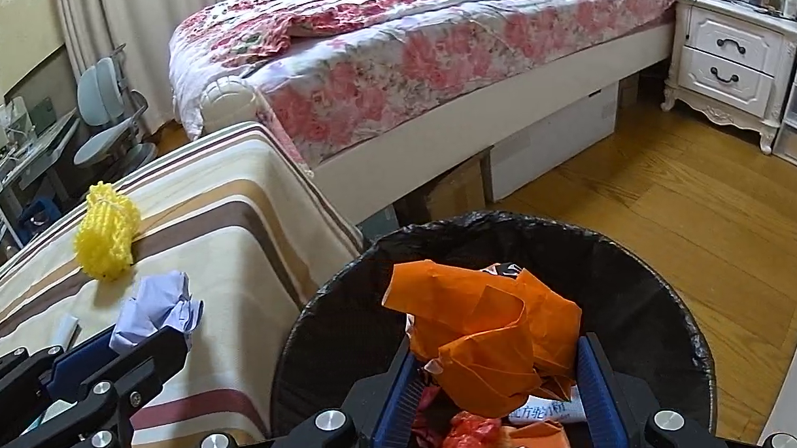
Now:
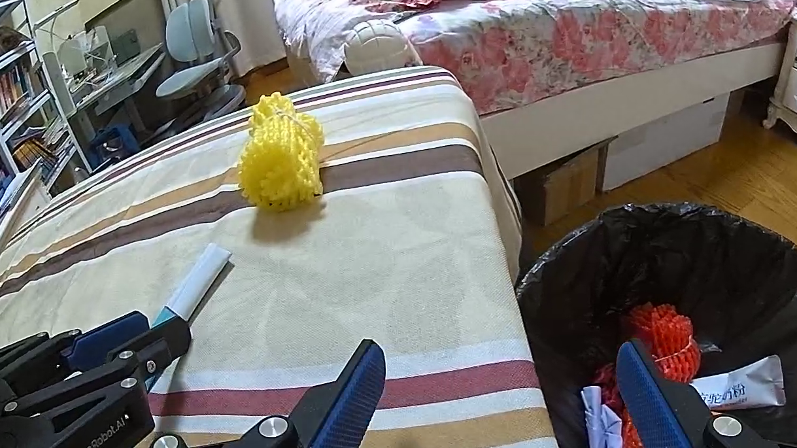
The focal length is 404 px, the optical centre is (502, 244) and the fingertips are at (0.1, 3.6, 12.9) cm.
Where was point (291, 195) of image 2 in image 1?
[110, 268]
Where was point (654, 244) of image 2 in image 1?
[449, 260]
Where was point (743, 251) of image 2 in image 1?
[547, 251]
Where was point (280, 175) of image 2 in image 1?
[100, 253]
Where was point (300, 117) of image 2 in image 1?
[117, 200]
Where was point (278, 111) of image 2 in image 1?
[100, 198]
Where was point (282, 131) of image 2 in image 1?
[98, 217]
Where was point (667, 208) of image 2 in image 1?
[455, 222]
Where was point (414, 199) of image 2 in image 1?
[189, 258]
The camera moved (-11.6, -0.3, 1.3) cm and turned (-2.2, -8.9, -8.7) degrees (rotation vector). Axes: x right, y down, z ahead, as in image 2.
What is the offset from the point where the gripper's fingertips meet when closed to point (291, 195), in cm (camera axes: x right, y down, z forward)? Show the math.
Same point in image 1: (110, 268)
Lens distortion: too large to triangulate
Depth by eye ≈ 19.9 cm
Right of the camera ≈ -11.6 cm
Down from the camera ≈ -2.7 cm
From the fingertips = (right, down, depth) - fingertips = (-11.6, -2.7, 19.9) - (0.1, 3.6, 12.9) = (-11.7, -6.3, 7.0) cm
If I closed now, would that point be between the fingertips? no
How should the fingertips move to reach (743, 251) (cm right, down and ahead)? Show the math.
Same point in image 1: (547, 251)
Lens distortion: too large to triangulate
Depth by eye ≈ 29.0 cm
Right of the camera ≈ 19.9 cm
Down from the camera ≈ 0.6 cm
From the fingertips = (right, down, depth) - fingertips = (19.9, 0.6, 29.0) - (0.1, 3.6, 12.9) = (19.8, -3.0, 16.1) cm
If I closed now, would that point be between the fingertips? no
